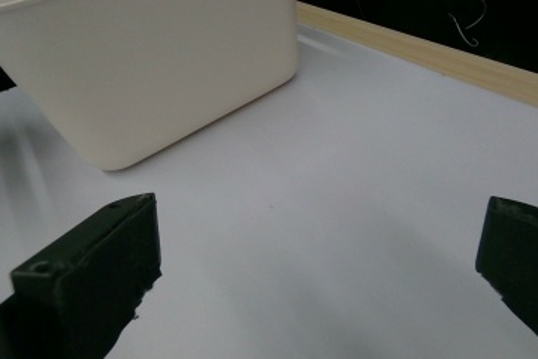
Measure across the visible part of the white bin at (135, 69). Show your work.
True span ≈ 22.1 cm
Opposite edges: (18, 85), (280, 85)
Span in the image = 280 - 18 = 262 px
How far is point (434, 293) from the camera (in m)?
0.19
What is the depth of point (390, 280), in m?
0.20
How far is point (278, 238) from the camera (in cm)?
23.2
